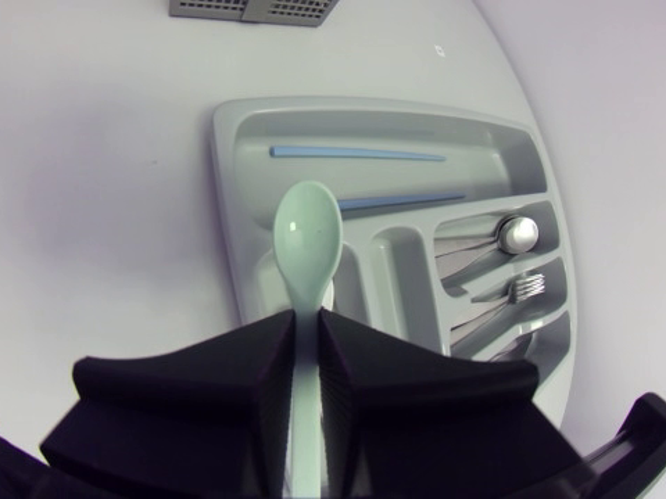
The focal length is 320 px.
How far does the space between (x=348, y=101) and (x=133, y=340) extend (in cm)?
20.1

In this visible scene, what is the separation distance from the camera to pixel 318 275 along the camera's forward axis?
102 mm

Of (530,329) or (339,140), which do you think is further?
(530,329)

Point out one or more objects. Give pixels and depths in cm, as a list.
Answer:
- spoon (305,248): 10.3 cm

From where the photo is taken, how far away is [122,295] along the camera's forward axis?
0.494ft

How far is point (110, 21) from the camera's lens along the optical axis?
0.154m

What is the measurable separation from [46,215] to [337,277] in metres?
0.189

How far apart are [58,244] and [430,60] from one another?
1.357 feet

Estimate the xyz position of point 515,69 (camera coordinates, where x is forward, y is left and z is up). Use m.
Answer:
(0.479, -0.375, 0.351)

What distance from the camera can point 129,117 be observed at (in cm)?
16.2

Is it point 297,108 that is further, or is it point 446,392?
point 297,108

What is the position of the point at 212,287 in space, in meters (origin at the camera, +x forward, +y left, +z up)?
(0.178, 0.071, -0.023)

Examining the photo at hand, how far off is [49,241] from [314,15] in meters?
0.277

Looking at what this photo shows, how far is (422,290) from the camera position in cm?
20.6

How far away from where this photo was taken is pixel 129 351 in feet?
0.485

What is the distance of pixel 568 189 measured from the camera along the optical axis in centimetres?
45.9

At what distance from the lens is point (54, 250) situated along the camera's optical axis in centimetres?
13.1

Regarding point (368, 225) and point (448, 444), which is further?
point (368, 225)
